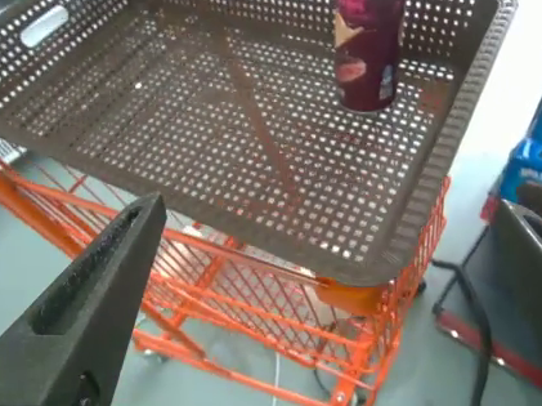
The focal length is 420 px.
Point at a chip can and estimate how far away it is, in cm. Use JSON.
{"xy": [368, 57], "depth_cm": 39.3}
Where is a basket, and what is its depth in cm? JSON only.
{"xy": [205, 152], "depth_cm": 44.9}
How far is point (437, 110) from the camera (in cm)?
43.9
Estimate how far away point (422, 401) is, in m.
0.973
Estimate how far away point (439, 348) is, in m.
1.023
